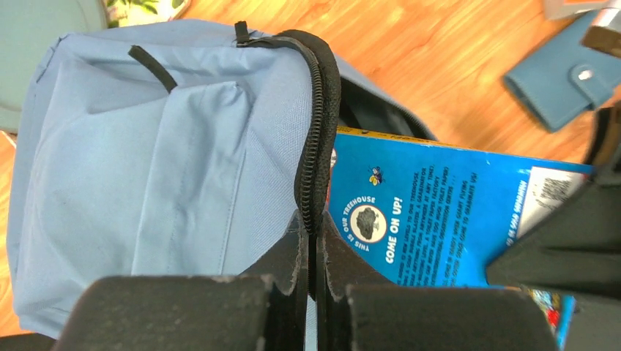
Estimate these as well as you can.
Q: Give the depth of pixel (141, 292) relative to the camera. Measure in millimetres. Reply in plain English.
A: I'd estimate 32 millimetres.
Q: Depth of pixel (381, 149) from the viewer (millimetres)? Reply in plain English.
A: 220 millimetres from the camera.
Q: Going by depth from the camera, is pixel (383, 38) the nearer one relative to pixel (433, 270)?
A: No.
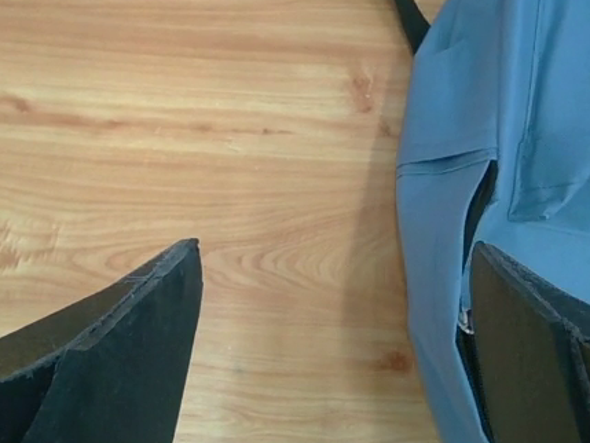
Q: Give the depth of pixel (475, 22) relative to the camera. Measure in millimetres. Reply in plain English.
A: I'd estimate 315 millimetres.
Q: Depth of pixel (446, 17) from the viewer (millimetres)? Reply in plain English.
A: 354 millimetres from the camera.
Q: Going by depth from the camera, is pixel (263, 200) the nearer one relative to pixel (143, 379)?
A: No.
